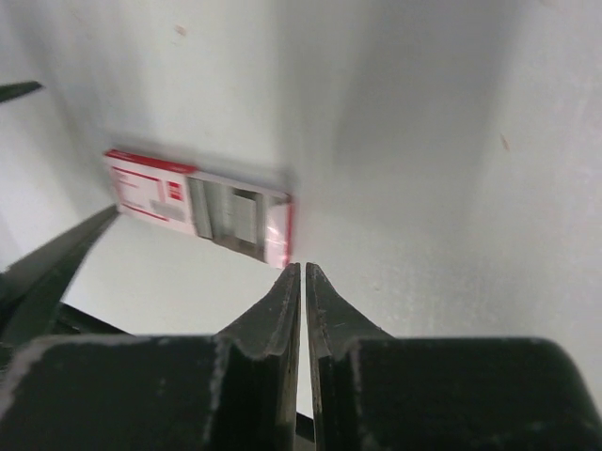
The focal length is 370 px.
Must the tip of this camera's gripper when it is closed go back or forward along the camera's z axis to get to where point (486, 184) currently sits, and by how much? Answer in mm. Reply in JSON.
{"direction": "back", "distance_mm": 19}

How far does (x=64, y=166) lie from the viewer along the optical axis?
0.880ft

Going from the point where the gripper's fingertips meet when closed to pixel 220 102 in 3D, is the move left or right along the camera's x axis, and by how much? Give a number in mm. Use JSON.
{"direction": "left", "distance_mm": 39}

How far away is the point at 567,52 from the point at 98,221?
0.231 metres

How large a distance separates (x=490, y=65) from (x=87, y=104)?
0.222m

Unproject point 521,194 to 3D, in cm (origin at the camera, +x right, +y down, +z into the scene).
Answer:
(7.5, -1.2, 12.7)

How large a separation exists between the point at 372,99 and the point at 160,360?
127 millimetres

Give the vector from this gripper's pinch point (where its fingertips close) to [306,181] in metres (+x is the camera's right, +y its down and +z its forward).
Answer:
(0.002, -0.038, 0.019)

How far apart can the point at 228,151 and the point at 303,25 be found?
0.071 m

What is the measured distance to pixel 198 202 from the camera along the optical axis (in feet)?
0.646

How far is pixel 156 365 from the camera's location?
1.28 inches

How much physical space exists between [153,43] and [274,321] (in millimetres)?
158

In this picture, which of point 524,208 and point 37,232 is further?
point 37,232

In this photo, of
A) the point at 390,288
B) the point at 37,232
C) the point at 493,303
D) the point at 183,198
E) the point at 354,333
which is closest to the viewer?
the point at 354,333

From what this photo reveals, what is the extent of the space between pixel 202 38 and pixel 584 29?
14.0 centimetres

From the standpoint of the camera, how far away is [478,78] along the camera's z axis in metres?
0.118

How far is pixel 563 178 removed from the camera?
0.118m

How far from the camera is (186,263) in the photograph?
9.72 inches

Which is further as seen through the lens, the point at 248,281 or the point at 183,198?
the point at 248,281

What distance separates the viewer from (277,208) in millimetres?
175

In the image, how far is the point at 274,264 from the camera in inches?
7.52

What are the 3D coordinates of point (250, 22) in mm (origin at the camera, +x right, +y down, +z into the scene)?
(-22, -83, 147)

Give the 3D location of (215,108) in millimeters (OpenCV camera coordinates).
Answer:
(-43, -57, 175)

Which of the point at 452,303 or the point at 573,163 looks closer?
the point at 573,163

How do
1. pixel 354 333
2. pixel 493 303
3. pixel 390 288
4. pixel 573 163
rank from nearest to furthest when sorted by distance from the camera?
1. pixel 354 333
2. pixel 573 163
3. pixel 493 303
4. pixel 390 288

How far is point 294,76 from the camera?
0.487ft

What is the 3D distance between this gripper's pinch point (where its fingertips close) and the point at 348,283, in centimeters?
4.2
